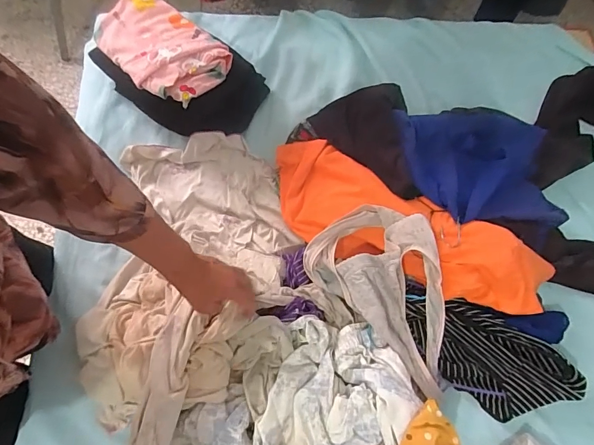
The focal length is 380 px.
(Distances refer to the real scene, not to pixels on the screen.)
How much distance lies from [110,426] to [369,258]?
49.4cm

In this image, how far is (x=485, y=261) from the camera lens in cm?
63.1

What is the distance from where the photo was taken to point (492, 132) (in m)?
0.75

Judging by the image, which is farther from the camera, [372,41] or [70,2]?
[70,2]

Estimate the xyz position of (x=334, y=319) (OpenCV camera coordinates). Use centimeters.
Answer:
(6.5, 16.9, 65.5)

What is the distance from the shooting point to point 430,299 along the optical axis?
64.3 cm

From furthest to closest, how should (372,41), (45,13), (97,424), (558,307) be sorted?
(45,13) > (372,41) > (558,307) > (97,424)

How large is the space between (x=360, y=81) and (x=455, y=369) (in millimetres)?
601

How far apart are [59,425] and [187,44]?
0.67 m

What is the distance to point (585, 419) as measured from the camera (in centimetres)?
67.3

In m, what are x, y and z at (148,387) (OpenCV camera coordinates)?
(-0.213, 0.237, 0.542)

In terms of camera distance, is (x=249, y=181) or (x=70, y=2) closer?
(x=249, y=181)

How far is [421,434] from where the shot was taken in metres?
0.52

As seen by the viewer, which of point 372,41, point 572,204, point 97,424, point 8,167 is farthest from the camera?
point 372,41

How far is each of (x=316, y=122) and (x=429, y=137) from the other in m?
0.23

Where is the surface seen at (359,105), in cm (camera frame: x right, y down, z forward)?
(12.9, -24.1, 77.4)

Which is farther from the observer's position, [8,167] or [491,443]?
[491,443]

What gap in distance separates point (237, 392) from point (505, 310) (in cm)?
45.8

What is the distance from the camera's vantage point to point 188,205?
28.53 inches

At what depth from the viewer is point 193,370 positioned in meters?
0.56

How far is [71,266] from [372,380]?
1.889 feet

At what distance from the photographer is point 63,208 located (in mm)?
349

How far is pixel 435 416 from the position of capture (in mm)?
524
